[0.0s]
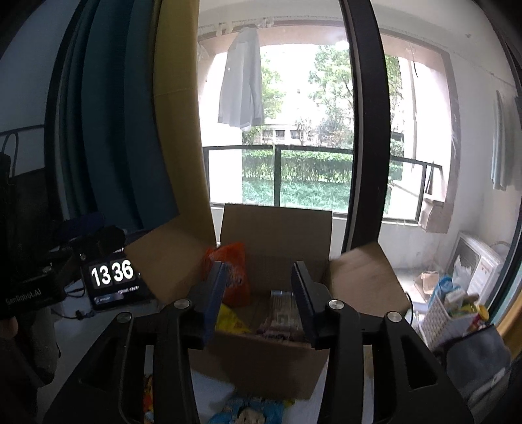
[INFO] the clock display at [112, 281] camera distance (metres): 0.393
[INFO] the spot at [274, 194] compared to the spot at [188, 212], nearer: spot at [188, 212]
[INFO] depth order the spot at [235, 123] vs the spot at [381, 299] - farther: spot at [235, 123]
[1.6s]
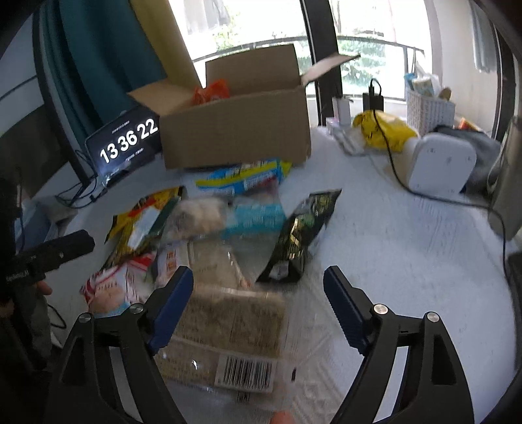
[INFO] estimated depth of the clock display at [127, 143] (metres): 0.463
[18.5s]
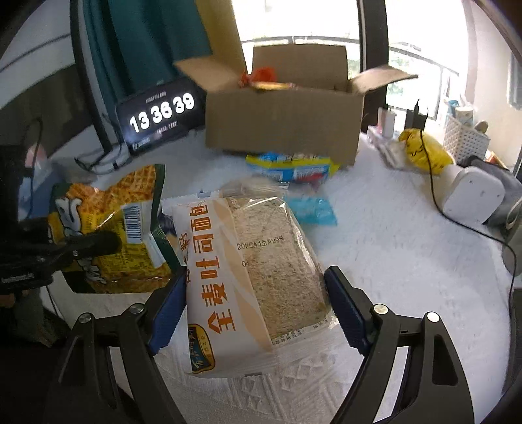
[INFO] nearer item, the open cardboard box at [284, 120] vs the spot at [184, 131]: open cardboard box at [284, 120]
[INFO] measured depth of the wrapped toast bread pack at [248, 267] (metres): 0.109
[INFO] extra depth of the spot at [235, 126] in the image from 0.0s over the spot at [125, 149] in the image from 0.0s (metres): 0.772
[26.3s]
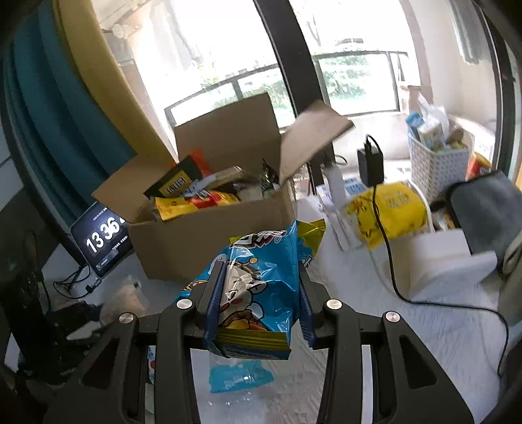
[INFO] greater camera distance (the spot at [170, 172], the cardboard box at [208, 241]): spot at [170, 172]
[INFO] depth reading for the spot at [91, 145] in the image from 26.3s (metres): 0.370
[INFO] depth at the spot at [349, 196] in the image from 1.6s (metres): 0.256
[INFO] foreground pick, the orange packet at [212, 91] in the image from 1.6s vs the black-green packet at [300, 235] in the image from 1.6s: black-green packet
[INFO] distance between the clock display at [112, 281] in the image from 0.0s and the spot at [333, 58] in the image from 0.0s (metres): 2.140
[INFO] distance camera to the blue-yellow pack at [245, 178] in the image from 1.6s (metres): 0.235
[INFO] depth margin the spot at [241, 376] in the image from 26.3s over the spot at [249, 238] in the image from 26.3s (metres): 0.035
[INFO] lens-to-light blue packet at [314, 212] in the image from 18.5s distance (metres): 0.212
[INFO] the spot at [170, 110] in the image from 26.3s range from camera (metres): 1.712
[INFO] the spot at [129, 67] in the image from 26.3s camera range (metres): 1.147
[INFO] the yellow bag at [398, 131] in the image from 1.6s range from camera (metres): 0.257
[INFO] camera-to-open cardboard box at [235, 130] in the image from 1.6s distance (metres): 0.303
